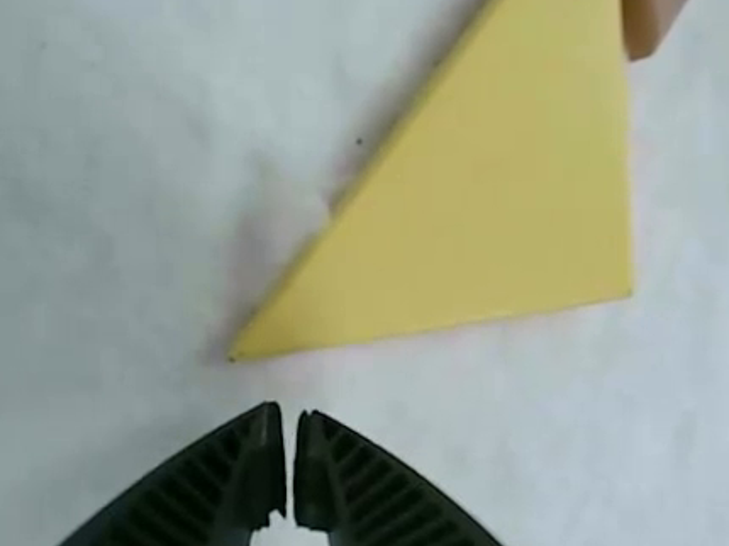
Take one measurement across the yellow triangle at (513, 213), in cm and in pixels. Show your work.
Physical size ≈ 5.2 cm
Opposite edges: (399, 128), (622, 294)
Size in pixels = sqrt((622 - 399)^2 + (294 - 128)^2) = 278 px
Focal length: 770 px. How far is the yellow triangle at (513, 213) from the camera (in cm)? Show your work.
Depth = focal length * physical size / size in pixels = 770 * 5.2 / 278 = 14.4 cm
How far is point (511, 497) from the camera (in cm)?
15.6
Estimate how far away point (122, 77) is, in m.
0.135
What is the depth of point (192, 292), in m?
0.141
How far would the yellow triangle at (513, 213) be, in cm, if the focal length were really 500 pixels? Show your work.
Depth = focal length * physical size / size in pixels = 500 * 5.2 / 278 = 9.4 cm
